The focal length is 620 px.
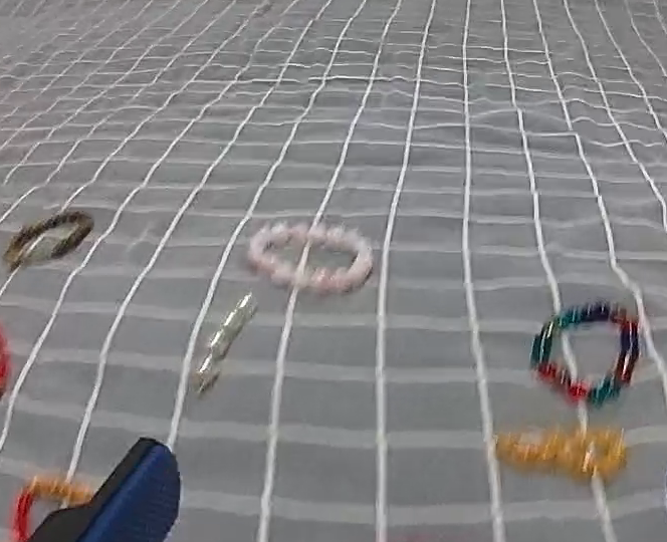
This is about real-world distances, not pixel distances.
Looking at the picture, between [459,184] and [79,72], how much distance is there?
51.1 centimetres

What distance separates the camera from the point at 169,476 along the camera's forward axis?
0.11 meters

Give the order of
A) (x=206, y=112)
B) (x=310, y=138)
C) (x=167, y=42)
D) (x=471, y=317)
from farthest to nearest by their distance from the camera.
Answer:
(x=167, y=42)
(x=206, y=112)
(x=310, y=138)
(x=471, y=317)

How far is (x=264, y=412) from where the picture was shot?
0.959 feet

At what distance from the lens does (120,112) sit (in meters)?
0.59

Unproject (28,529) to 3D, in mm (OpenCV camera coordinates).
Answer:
(-148, 118, 248)

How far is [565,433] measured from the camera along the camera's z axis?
10.70 inches

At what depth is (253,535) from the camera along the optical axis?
246mm

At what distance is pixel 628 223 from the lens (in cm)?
40.1

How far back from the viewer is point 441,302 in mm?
343

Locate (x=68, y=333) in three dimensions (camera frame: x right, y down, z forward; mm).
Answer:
(-157, 36, 340)

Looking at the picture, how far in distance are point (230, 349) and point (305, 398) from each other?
0.170 ft

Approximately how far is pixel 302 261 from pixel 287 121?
217 millimetres

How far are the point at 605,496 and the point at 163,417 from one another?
0.21m

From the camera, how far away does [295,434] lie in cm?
28.2

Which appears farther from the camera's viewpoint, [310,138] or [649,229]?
[310,138]

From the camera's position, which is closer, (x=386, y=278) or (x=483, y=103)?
(x=386, y=278)

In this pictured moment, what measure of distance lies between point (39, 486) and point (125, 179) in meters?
0.28

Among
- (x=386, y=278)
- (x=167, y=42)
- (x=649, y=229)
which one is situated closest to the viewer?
(x=386, y=278)

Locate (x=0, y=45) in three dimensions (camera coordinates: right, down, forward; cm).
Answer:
(-53.3, -34.4, 82.1)

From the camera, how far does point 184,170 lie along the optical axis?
48.6 cm

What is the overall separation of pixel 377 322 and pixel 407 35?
1.663 ft

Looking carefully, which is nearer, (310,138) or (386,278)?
(386,278)
